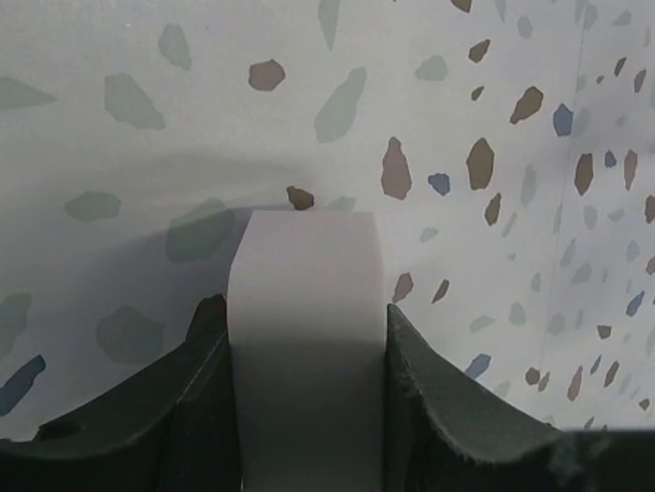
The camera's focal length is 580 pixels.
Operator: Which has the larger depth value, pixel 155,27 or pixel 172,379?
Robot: That's pixel 155,27.
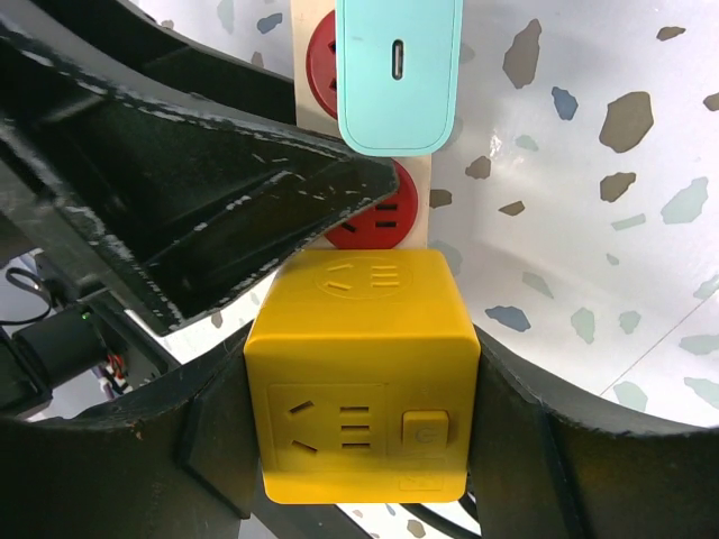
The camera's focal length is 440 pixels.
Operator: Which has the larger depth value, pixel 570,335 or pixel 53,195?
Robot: That's pixel 570,335.
